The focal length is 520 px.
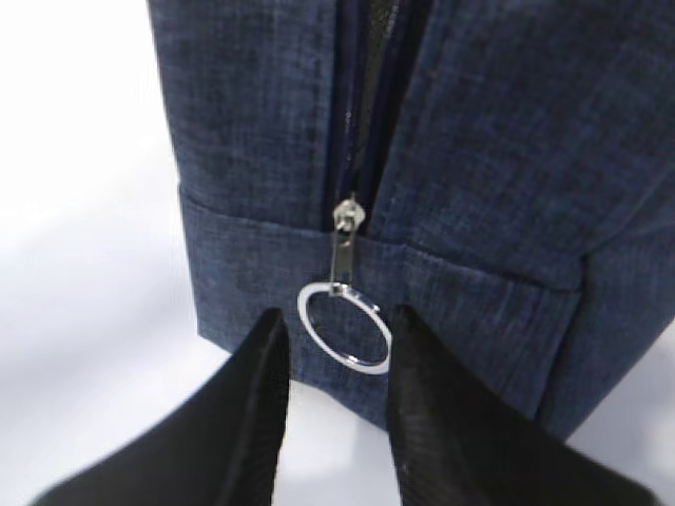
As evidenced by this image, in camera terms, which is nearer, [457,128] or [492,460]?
[492,460]

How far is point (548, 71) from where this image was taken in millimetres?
85

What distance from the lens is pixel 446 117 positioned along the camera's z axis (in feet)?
0.322

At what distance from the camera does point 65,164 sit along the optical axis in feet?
0.981

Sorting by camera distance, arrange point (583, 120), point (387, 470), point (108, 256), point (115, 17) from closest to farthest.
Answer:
point (583, 120), point (387, 470), point (108, 256), point (115, 17)

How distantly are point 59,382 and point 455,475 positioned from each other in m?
0.182

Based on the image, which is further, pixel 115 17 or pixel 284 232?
pixel 115 17

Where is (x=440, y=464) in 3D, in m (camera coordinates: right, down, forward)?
(0.013, 0.031, 0.070)

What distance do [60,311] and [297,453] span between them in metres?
0.123

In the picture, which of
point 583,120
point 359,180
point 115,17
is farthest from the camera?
point 115,17

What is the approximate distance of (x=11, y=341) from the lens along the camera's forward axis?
0.698ft

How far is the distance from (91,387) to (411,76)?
16.7 cm

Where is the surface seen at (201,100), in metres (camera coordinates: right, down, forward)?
(-0.031, -0.030, 0.117)

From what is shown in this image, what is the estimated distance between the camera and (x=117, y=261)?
23.9 centimetres

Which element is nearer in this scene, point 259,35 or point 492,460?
point 492,460

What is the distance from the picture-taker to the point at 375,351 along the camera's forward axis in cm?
14.8

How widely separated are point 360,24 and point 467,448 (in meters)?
0.077

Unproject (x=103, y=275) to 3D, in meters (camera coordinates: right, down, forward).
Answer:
(-0.106, 0.019, 0.234)

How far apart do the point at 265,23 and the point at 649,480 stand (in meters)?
0.167

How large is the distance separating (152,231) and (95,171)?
0.069m

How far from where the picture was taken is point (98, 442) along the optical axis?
179mm

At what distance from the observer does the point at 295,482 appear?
16.5cm

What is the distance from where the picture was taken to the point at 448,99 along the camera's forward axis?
9.6 centimetres
